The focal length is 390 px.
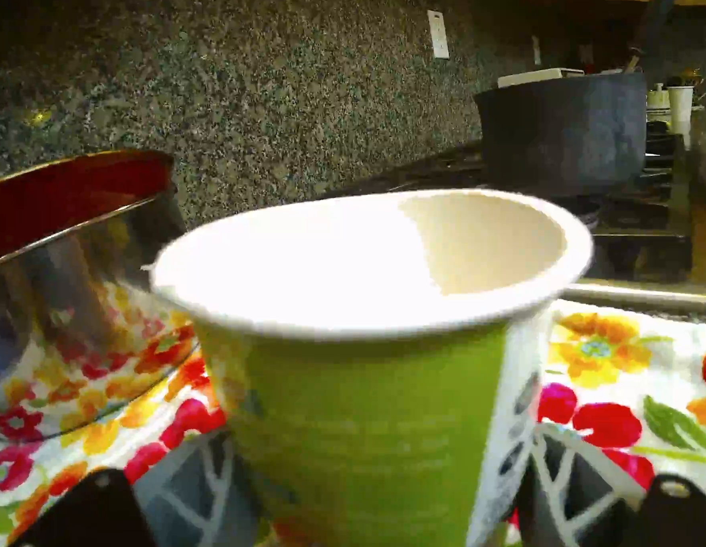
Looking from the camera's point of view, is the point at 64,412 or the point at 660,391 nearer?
the point at 660,391

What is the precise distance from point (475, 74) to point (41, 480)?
4.057ft

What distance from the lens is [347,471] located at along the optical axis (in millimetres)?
60

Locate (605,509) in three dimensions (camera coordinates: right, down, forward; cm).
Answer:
(4.8, 4.5, 6.1)

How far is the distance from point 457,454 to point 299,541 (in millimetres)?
45

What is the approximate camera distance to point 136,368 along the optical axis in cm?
22.0

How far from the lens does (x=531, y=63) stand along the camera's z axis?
140.1 centimetres

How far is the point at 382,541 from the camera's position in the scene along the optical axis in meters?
0.066

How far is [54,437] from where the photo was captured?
199mm

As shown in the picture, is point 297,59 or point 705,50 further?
point 705,50

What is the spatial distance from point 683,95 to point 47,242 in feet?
5.002

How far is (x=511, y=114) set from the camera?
0.309 meters

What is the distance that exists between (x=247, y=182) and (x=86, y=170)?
1.362 ft

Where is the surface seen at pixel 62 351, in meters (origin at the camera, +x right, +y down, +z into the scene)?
(-0.152, 0.038, 0.189)

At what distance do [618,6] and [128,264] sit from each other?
195.5 centimetres

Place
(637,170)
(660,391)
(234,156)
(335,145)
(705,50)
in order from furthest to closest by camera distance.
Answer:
(705,50) → (335,145) → (234,156) → (637,170) → (660,391)

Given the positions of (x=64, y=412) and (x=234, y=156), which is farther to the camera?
(x=234, y=156)

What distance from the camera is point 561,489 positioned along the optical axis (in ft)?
0.228

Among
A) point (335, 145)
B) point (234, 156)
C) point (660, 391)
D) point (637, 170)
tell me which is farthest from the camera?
point (335, 145)

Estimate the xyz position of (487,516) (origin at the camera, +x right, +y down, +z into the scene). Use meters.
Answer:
(0.027, 0.049, 0.070)

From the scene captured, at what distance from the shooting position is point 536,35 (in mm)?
1432

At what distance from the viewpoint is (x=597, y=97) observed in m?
0.271

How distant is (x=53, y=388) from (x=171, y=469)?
171 mm
